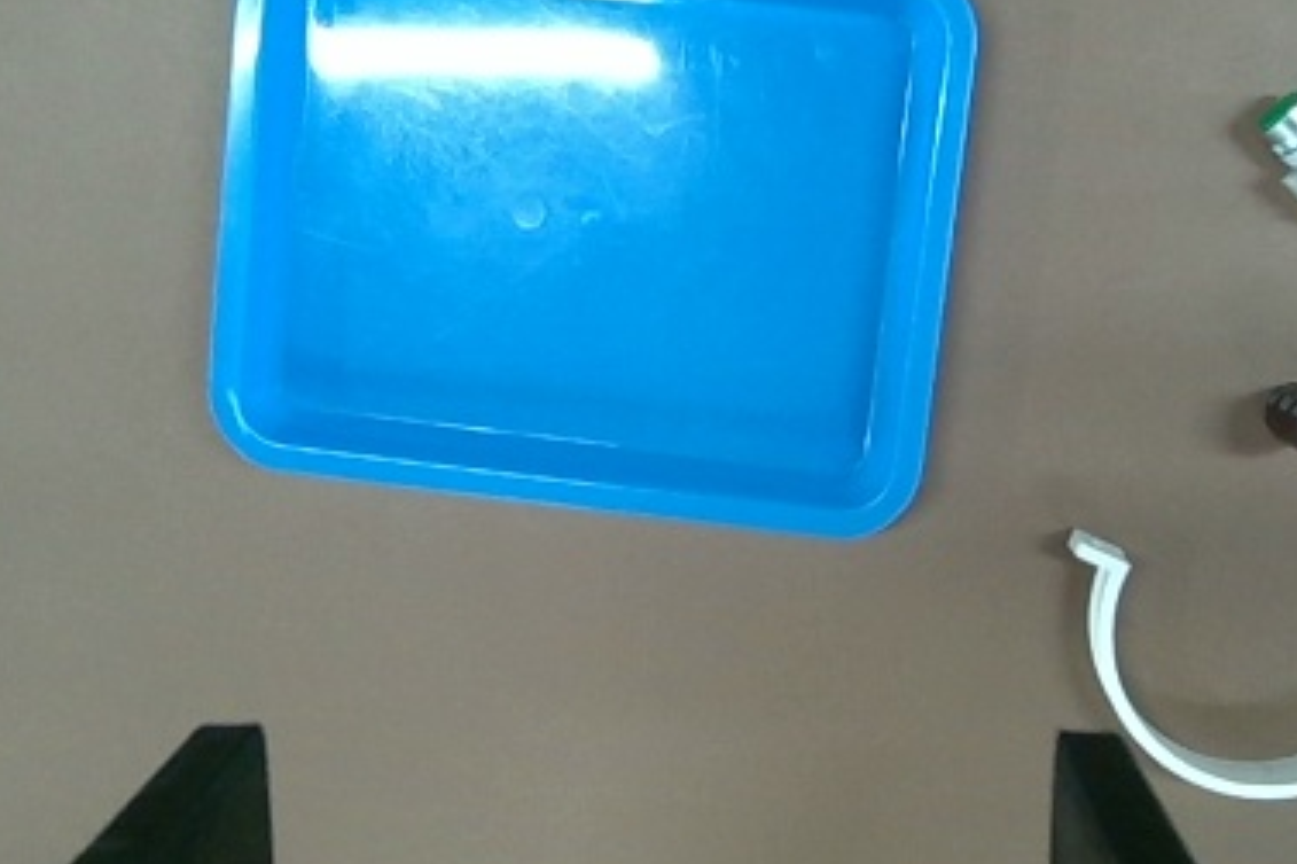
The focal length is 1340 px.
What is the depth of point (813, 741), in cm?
65.5
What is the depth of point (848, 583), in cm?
64.6
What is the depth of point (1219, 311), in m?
0.626
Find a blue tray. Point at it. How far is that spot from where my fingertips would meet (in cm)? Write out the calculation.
Where the fingertips would meet: pixel (660, 808), depth ≈ 16.4 cm
Blue tray: pixel (590, 201), depth ≈ 63.0 cm
Forward = object depth − fingertip depth = 63.0 − 16.4 = 46.6 cm
Right of the fingertips ≈ -6.2 cm
Down from the fingertips ≈ -11.1 cm
Straight-line distance = √(forward² + right² + down²) = √(46.6² + (-6.2)² + (-11.1)²) = 48.3 cm
